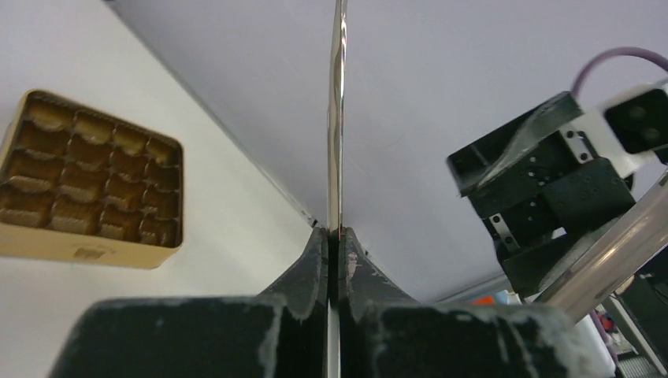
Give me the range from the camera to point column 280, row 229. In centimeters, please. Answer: The camera is separated from point column 280, row 229 by 65.3 centimeters.
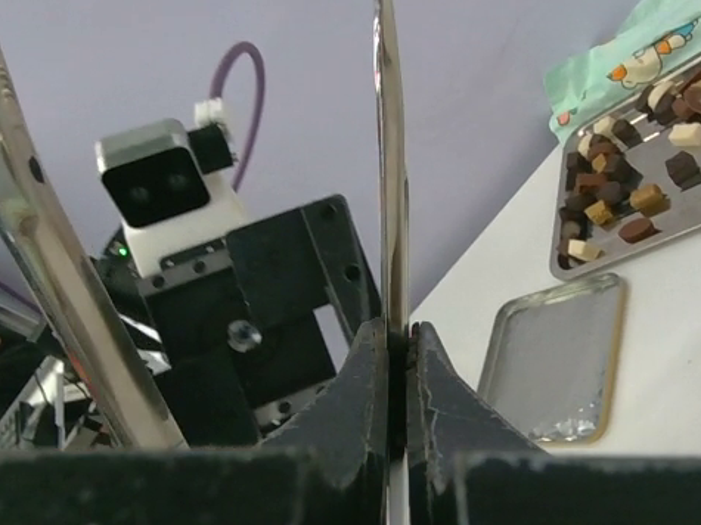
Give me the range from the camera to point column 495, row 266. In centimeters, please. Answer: The camera is separated from point column 495, row 266 by 86.0 centimeters.
